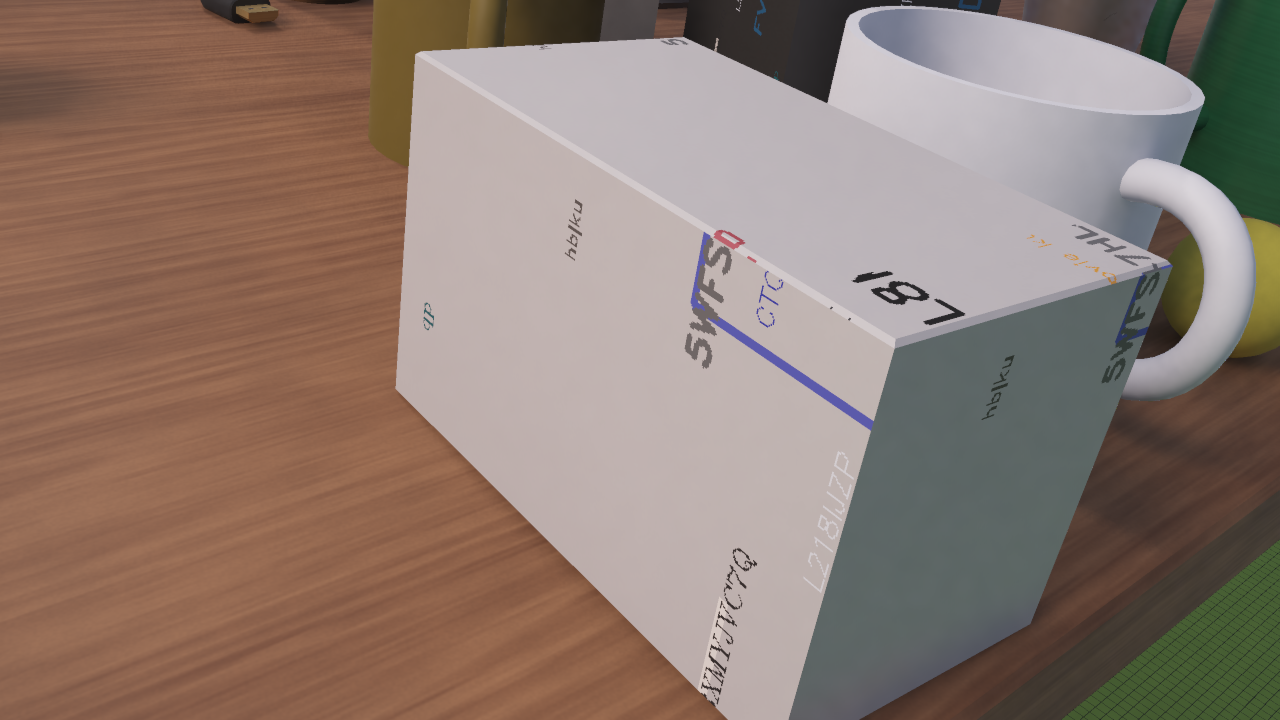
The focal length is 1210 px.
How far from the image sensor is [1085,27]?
2.015ft

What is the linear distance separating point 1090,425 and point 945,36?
167mm

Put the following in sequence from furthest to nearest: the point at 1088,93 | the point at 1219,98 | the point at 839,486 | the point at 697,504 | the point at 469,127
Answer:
the point at 1219,98
the point at 1088,93
the point at 469,127
the point at 697,504
the point at 839,486

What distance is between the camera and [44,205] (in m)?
0.33

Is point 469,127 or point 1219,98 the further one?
point 1219,98

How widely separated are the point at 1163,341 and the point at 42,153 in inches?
13.09

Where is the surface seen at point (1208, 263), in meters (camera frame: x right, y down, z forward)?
(0.120, -0.020, 0.257)

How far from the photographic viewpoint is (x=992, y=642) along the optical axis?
0.22m

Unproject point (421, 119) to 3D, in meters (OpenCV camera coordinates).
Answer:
(-0.043, -0.047, 0.236)

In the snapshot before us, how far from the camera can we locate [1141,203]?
28.1cm

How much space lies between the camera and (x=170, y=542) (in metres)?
0.22

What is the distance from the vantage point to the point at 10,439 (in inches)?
9.24

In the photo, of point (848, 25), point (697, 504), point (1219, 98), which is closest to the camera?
point (697, 504)

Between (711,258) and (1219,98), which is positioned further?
(1219,98)

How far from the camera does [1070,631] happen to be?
0.23 m

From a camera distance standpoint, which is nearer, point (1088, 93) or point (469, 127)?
point (469, 127)

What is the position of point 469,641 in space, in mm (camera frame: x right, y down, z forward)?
(-29, 48, 205)

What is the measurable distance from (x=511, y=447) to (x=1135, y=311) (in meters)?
0.11

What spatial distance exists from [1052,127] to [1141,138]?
0.02m

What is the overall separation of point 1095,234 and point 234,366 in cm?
18.0

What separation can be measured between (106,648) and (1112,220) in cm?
22.5

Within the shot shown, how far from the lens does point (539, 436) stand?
0.23 metres

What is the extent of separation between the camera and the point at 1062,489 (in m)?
0.21
